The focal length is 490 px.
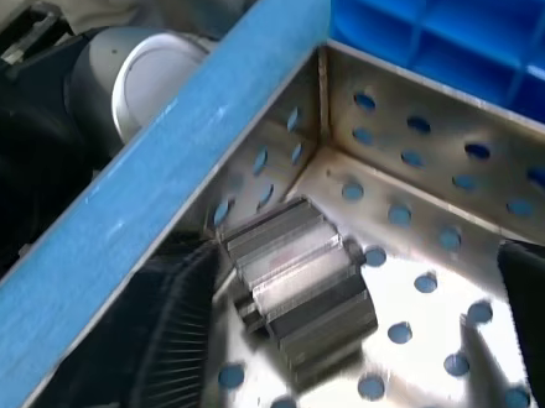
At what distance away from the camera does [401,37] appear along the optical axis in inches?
4.94

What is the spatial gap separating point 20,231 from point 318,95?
0.197 meters

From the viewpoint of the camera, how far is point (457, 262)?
0.126 meters

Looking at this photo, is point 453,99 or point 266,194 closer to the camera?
point 453,99

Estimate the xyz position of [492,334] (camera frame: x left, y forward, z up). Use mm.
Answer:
(-53, 115, -32)

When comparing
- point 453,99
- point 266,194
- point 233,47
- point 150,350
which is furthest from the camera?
point 233,47

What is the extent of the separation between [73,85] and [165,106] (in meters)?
0.149

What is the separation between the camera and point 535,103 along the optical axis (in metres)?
0.114

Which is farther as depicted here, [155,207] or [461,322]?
[155,207]

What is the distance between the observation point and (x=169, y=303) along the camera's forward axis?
0.241 feet

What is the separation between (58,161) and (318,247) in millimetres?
204

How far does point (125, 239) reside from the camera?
0.143 m

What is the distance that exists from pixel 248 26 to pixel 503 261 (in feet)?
0.436

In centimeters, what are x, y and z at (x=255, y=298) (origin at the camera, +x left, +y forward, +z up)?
(0.4, 10.8, -2.1)

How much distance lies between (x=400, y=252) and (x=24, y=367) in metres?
0.101

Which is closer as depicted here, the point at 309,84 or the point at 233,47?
the point at 309,84

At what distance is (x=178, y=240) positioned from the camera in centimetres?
9.7

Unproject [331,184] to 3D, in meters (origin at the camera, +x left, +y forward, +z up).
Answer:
(-0.017, 0.144, 0.006)

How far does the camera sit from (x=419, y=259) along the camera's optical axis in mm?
128

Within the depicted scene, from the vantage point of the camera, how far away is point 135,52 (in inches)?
11.43

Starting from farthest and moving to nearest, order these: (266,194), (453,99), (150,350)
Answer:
1. (266,194)
2. (453,99)
3. (150,350)

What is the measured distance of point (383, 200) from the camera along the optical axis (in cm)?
13.9

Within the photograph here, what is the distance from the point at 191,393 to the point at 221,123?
4.00 inches
